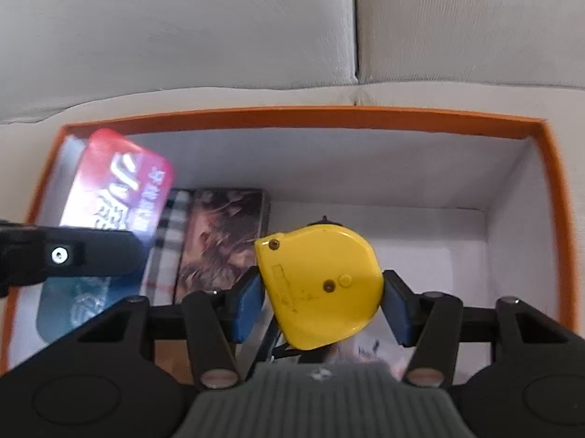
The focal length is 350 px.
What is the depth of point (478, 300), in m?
0.23
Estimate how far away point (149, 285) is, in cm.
24.0
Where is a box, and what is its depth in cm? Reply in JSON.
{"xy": [458, 200], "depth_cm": 24.7}
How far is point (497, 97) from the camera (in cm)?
33.4
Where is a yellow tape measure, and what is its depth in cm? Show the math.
Location: (322, 278)
Edges: (306, 226), (342, 338)
Apparent span = sqrt((342 - 306)^2 + (338 - 226)^2) = 118 px
Physical span: about 4.3 cm
Depth = focal length * physical span / apparent span = 350 * 4.3 / 118 = 12.8 cm
